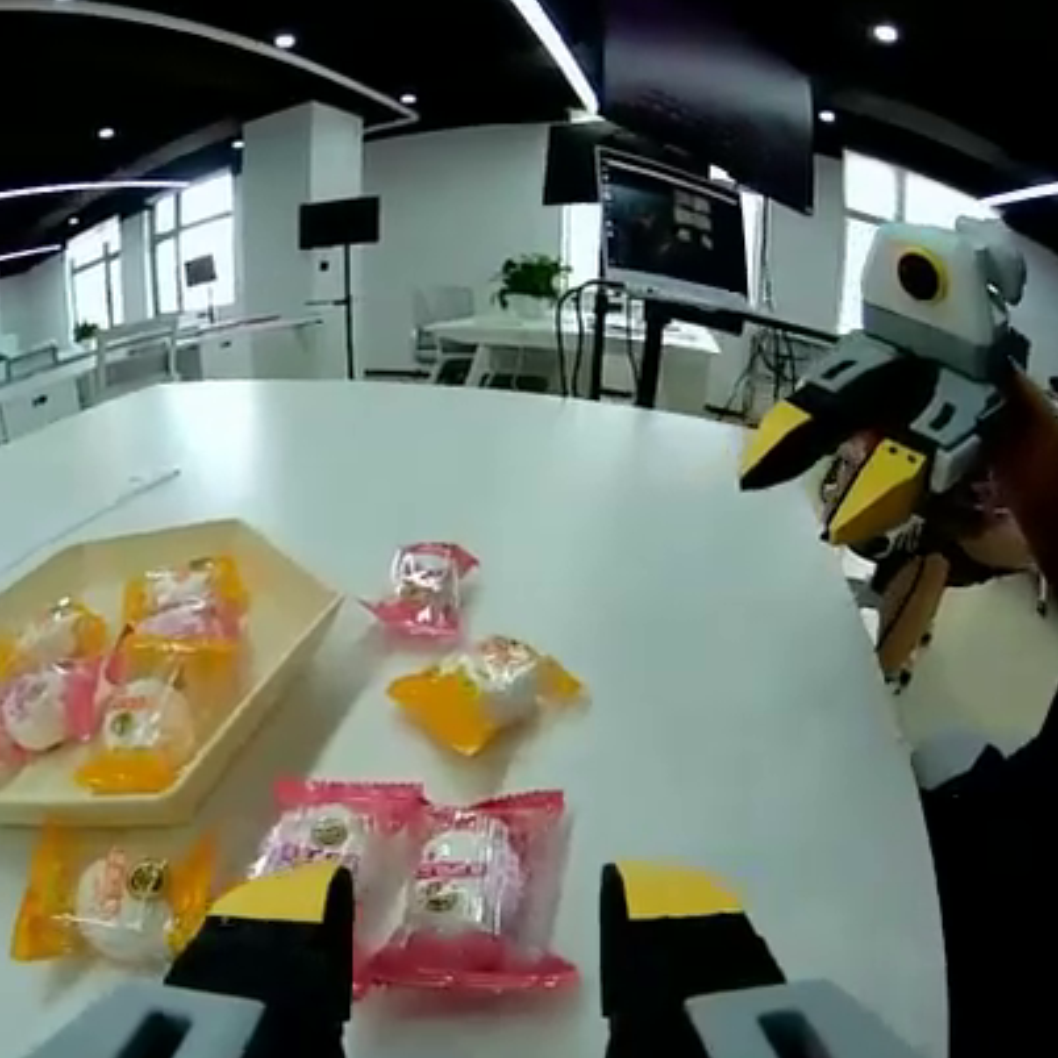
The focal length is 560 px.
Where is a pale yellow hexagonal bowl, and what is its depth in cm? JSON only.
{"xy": [290, 611], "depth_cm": 24.5}
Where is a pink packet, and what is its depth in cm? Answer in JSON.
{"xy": [477, 917], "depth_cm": 12.3}
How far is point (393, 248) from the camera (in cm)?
427.5
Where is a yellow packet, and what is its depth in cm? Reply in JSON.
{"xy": [490, 685], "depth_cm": 19.8}
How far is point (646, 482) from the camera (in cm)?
44.2
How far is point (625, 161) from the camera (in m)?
0.67
